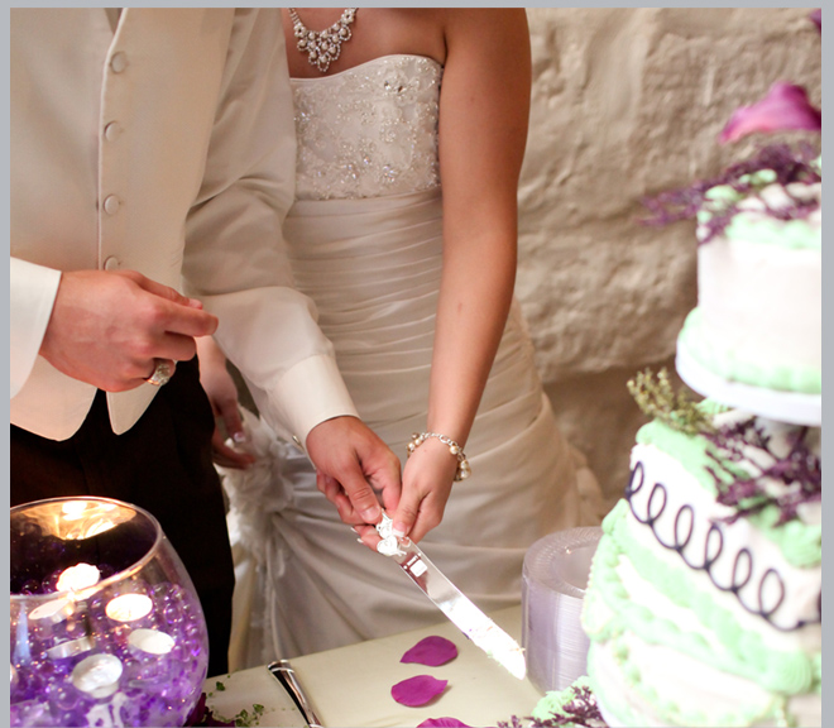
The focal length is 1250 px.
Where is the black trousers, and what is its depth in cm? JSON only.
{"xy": [149, 484], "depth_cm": 173.3}
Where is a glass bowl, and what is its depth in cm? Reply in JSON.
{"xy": [100, 618], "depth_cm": 115.9}
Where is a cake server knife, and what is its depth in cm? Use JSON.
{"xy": [453, 600], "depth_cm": 139.7}
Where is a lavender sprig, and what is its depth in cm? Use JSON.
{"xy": [744, 187], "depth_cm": 98.7}
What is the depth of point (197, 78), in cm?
148.8
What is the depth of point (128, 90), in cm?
139.3
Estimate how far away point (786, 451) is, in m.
1.006
